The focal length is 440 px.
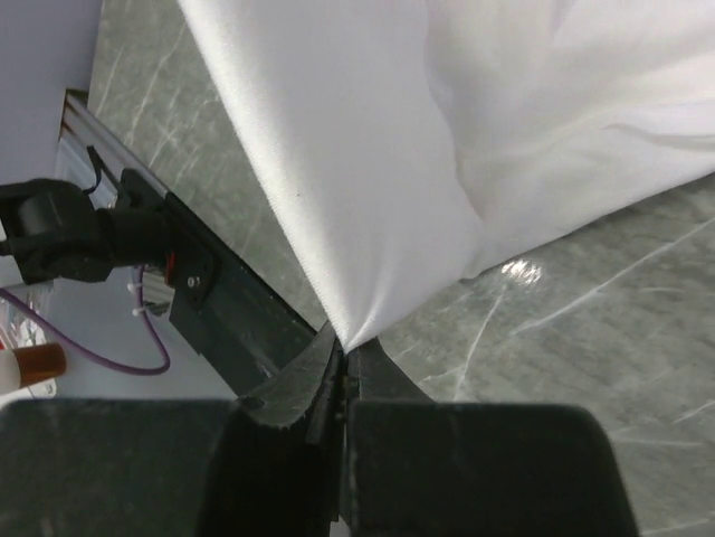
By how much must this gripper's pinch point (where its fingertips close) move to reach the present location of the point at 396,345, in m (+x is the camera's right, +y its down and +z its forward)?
(0.027, 0.040, 0.177)

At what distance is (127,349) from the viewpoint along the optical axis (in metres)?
0.579

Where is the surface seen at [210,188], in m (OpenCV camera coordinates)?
(-0.156, -0.078, 0.438)

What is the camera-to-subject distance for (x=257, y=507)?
43 millimetres

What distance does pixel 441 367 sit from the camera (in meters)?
0.306

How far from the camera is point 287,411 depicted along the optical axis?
69 millimetres

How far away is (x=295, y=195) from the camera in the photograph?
114mm

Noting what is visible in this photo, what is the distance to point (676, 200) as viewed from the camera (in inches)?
8.51

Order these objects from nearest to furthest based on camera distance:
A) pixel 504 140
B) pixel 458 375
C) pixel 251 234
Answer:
pixel 504 140
pixel 458 375
pixel 251 234

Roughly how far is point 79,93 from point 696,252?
72.8 centimetres

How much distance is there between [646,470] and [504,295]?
12.0 centimetres

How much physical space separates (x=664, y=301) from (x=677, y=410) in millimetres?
57

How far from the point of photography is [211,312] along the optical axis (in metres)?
0.453

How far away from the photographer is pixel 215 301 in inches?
17.61

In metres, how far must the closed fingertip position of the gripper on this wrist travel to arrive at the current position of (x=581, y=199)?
0.164

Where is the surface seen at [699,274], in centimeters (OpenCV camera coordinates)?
(16.4, 0.4, 21.4)

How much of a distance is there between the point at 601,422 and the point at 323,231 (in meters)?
0.220

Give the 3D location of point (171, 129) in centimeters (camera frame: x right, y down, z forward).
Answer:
(-20.9, -14.7, 46.7)

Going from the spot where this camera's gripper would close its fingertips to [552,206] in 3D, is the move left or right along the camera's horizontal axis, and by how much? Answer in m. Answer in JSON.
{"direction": "right", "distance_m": 0.112}

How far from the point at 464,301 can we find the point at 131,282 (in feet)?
1.440

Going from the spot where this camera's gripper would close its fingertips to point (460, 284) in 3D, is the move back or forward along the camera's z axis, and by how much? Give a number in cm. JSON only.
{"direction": "forward", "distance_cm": 14.0}

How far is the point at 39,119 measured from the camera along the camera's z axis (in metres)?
0.598

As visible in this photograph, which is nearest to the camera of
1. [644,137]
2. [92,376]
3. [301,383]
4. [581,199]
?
[301,383]

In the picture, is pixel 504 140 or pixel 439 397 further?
pixel 439 397

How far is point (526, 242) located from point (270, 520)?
24.1 centimetres

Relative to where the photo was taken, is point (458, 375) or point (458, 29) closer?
point (458, 29)

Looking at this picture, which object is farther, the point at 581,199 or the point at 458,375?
the point at 458,375
